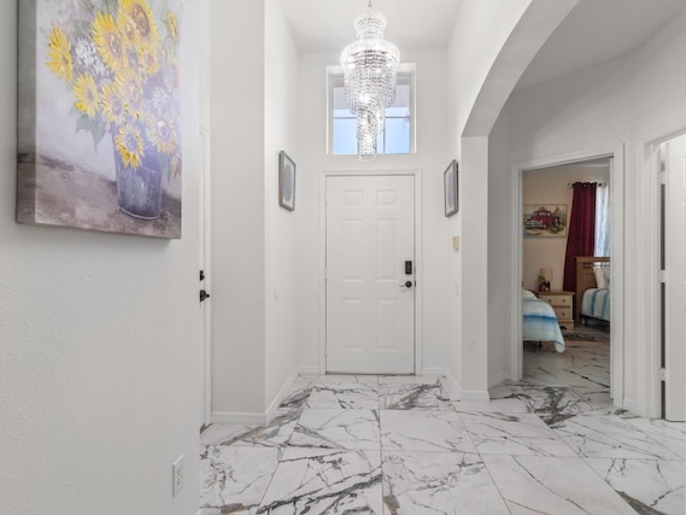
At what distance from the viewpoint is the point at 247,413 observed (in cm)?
269

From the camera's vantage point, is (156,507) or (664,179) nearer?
(156,507)

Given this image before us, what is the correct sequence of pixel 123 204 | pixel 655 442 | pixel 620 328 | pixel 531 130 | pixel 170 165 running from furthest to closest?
pixel 531 130
pixel 620 328
pixel 655 442
pixel 170 165
pixel 123 204

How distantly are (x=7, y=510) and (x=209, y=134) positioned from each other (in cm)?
233

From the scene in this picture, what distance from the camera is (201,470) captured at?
6.89ft

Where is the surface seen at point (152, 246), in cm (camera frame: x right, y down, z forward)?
(-63, -4, 130)

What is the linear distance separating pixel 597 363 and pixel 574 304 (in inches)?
98.2

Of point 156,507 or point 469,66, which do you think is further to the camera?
point 469,66

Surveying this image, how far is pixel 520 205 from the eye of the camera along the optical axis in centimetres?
349

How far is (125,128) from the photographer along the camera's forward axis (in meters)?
1.07

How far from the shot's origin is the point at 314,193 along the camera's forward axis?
12.6ft

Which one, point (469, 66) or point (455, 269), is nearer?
point (469, 66)

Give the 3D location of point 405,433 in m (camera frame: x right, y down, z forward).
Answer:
(0.42, 1.16, 2.50)

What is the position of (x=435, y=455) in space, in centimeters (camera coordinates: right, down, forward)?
(54, 115, 222)

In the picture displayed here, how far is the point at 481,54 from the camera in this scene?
242 centimetres

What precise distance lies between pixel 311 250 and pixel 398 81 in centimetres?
196

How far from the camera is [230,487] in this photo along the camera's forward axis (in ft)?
6.36

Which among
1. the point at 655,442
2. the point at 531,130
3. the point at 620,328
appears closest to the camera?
the point at 655,442

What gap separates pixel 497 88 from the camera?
2367 millimetres

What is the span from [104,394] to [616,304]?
342 cm

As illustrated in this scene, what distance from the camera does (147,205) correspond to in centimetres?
119

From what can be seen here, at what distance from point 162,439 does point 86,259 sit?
0.72 metres

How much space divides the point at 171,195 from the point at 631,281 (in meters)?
3.22
